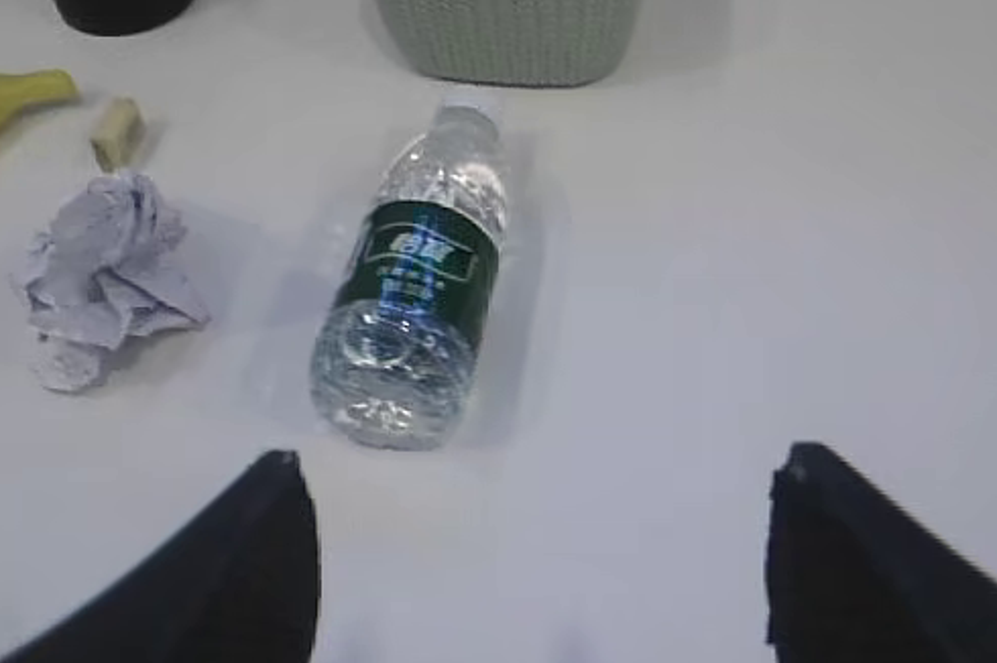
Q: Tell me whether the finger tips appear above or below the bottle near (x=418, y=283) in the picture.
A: The finger tips appear below the bottle near (x=418, y=283) in the picture.
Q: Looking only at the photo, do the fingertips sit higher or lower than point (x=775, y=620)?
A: The fingertips are higher in the photo.
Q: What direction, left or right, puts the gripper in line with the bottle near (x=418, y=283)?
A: For alignment with the bottle near (x=418, y=283), the direction of travel is left.
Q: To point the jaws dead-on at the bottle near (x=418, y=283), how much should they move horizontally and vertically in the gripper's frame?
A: To line the gripper up with the bottle near (x=418, y=283) in its own frame, it should move 4.1 centimeters to the left and 8.9 centimeters down.
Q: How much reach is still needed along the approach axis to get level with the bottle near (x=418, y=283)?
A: The gripper's remaining advance to be level with the bottle near (x=418, y=283) is 24.3 centimeters.
